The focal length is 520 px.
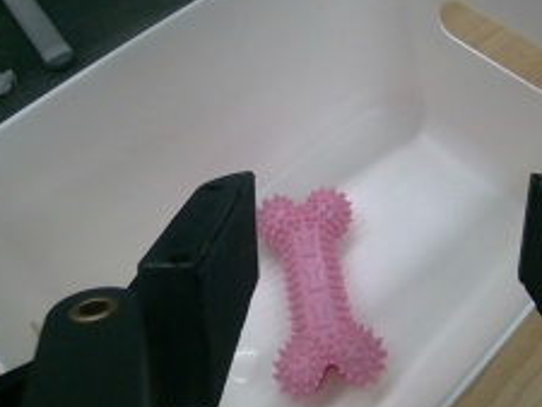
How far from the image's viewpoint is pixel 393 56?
1.057 feet

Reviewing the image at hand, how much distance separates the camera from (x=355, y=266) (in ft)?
1.04

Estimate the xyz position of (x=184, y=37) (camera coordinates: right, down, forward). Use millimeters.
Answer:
(-38, -75, 240)

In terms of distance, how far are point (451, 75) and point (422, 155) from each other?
61 mm

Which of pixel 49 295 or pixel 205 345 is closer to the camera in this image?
pixel 205 345

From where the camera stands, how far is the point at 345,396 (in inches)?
11.05

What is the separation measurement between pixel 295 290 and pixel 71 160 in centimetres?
12.8

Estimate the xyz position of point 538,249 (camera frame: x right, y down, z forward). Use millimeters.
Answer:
(49, 9, 92)

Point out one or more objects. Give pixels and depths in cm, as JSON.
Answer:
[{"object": "spiky pink bone toy", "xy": [316, 292], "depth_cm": 27.9}, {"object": "white bin", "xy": [191, 99], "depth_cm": 26.6}]

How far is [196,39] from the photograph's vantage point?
24.6cm

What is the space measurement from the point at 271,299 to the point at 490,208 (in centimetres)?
15.0

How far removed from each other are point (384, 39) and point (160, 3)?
51.07 inches

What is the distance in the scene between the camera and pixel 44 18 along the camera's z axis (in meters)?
1.43

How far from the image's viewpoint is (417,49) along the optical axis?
31.1 centimetres

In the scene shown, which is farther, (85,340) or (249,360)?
(249,360)

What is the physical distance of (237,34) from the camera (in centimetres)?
25.9

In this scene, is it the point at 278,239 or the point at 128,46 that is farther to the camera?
the point at 278,239

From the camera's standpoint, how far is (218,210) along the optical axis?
0.09m
